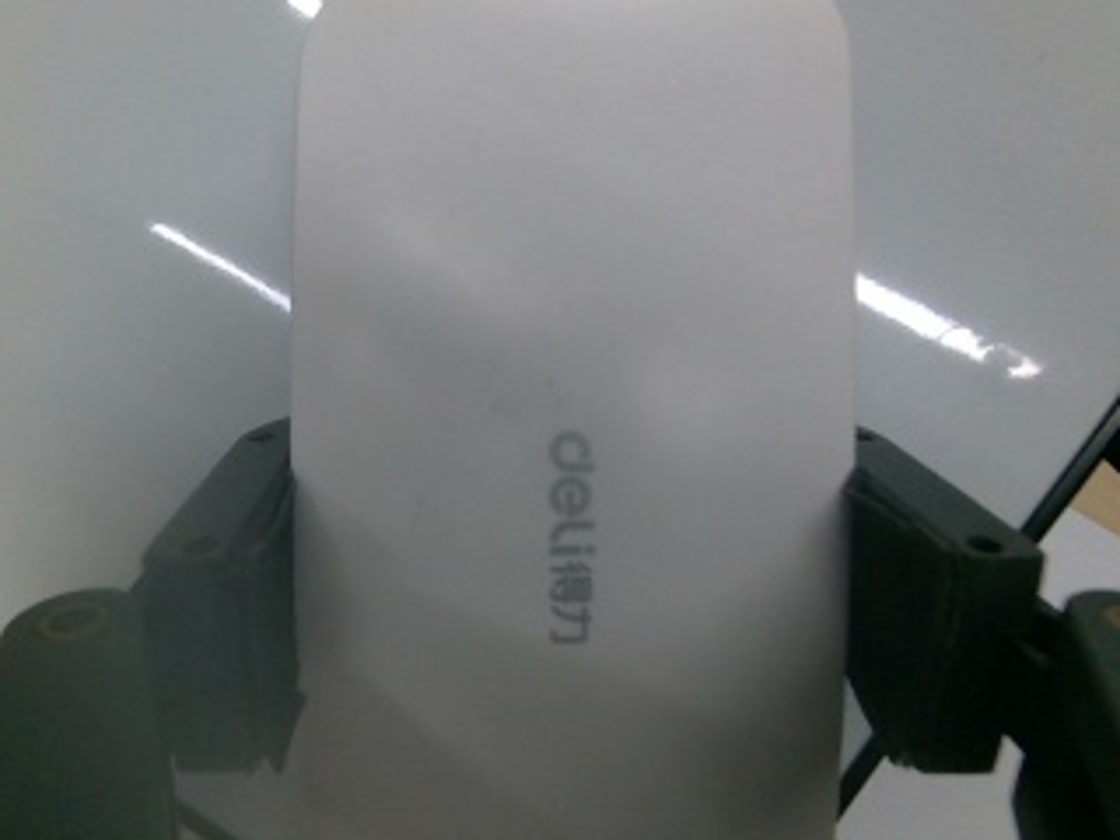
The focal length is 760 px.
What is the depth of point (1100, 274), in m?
0.100
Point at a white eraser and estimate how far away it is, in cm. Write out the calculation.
Pixel: (575, 404)
Edge pixels: (292, 420), (852, 420)
Size in pixels = 852 - 292 = 560 px
True size ≈ 6.2 cm
Distance from the camera = focal length × true size / size in pixels = 760 × 6.2 / 560 = 8.4 cm
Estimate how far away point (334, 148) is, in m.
0.084
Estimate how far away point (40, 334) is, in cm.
11.4
